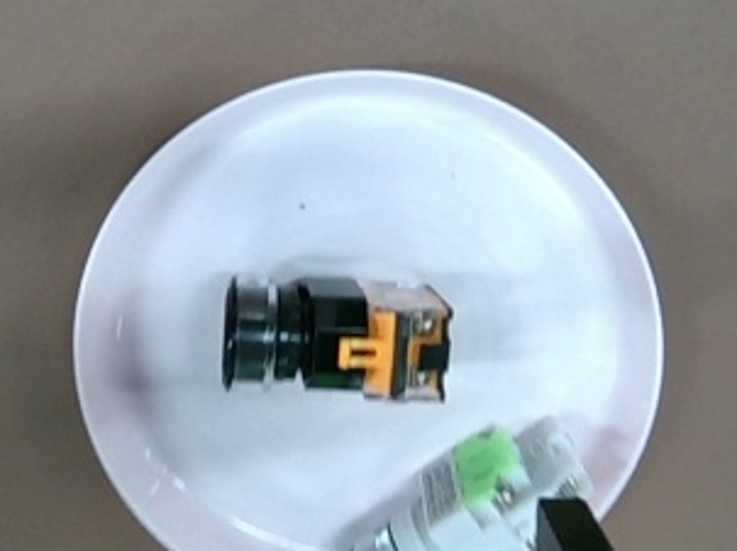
(1) To put the tiny black orange-ended switch at the white plate at (381, 176), which way in the frame must it move? Answer with up or down.
Solution: up
(2) Is the tiny black orange-ended switch narrow enough to fit between fingers with a 2 cm opening? Answer yes or no.
Solution: No
